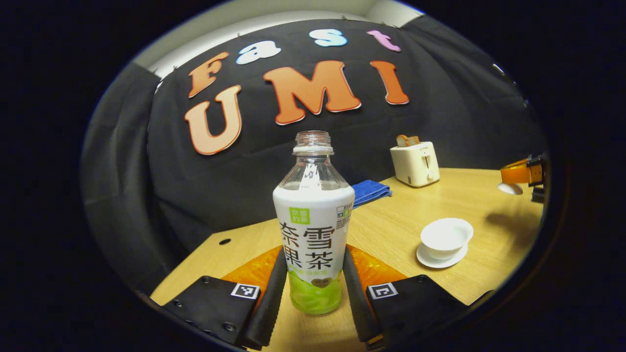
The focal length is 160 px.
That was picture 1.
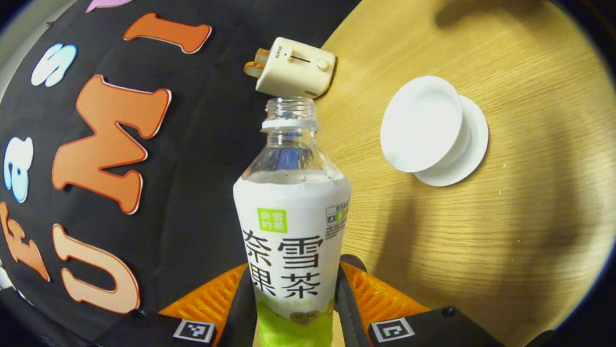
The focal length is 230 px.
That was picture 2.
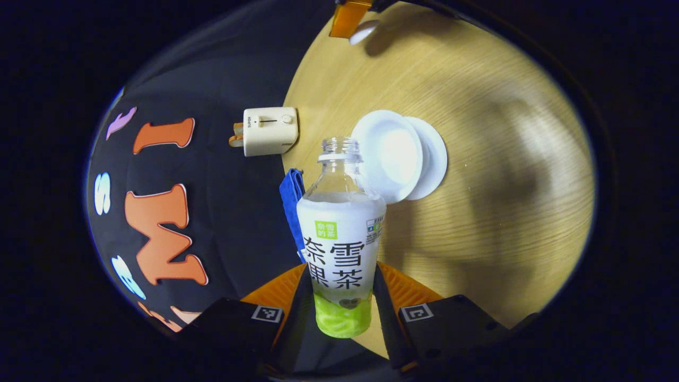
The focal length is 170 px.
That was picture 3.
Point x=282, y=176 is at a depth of 0.597 metres.
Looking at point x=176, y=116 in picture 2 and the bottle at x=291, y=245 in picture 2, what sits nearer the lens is the bottle at x=291, y=245 in picture 2.
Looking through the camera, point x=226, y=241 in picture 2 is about 0.514 metres away.
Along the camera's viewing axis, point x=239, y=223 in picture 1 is 0.571 metres out.
